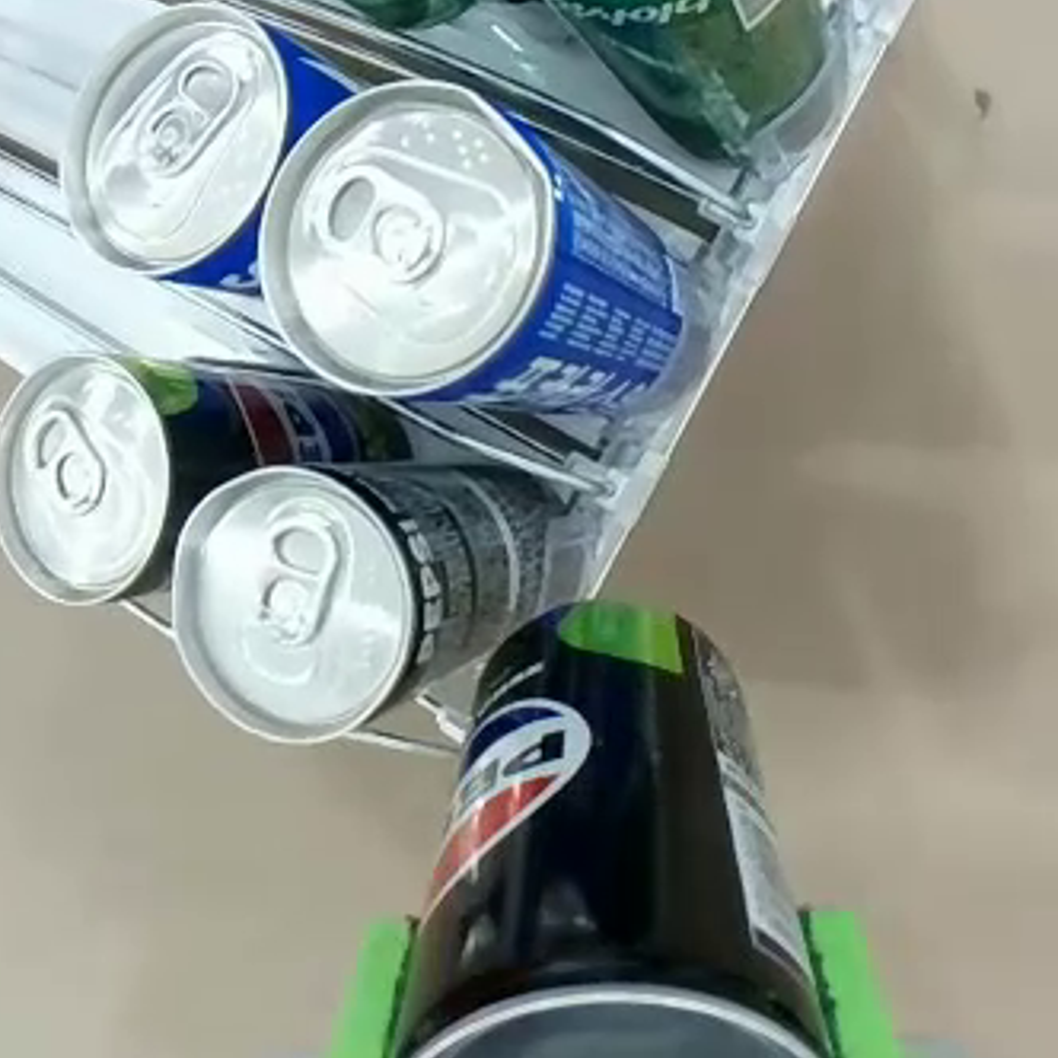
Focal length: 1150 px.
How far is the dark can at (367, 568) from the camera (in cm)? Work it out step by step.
True span ≈ 4.6 cm
Endpoints: (365, 470), (371, 716)
Apparent span = sqrt((371 - 365)^2 + (716 - 470)^2) = 246 px
Distance from the camera = focal length * true span / apparent span = 1150 * 4.6 / 246 = 21.5 cm
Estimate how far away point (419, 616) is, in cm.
20.6
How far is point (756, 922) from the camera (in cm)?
11.9
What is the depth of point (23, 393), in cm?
22.0
